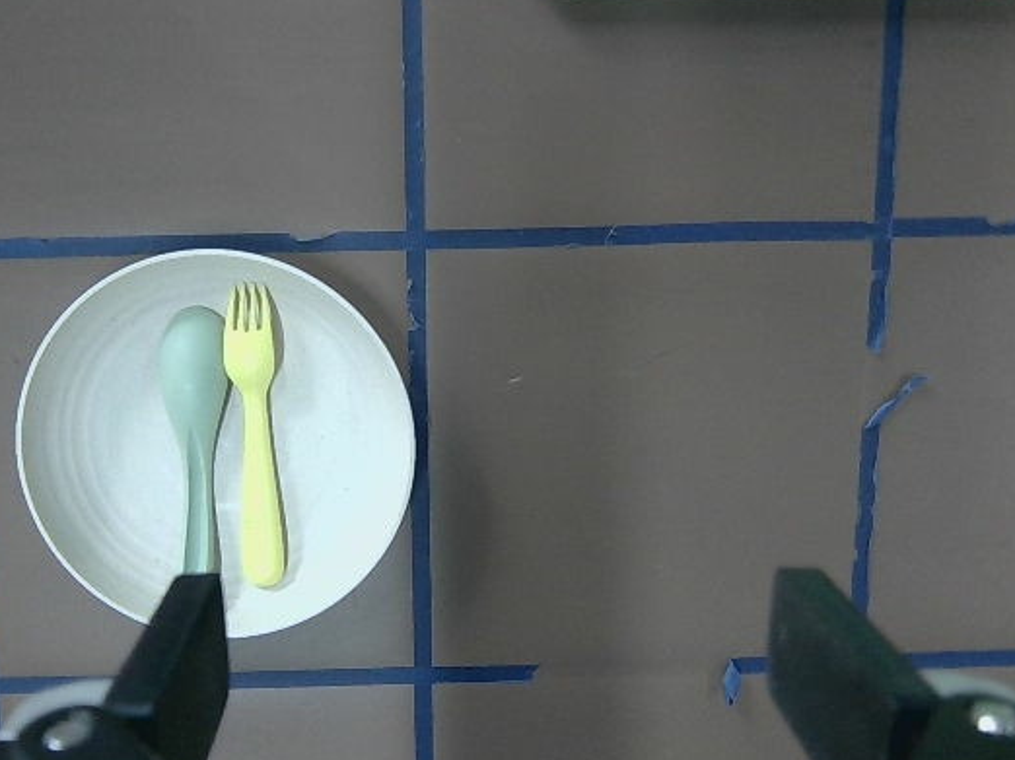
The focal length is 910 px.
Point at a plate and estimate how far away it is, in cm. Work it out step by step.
Position in the image: (100, 471)
Edge pixels: (18, 408), (413, 473)
Apparent size = √((413 − 18)² + (473 − 408)²) = 400 px
True size ≈ 19.7 cm
Distance = focal length × true size / apparent size = 910 × 19.7 / 400 = 44.8 cm
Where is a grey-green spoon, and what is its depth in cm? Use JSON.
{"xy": [191, 350], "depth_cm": 45.4}
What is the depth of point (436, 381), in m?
0.47
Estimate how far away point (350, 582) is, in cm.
46.7
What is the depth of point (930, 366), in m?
0.47
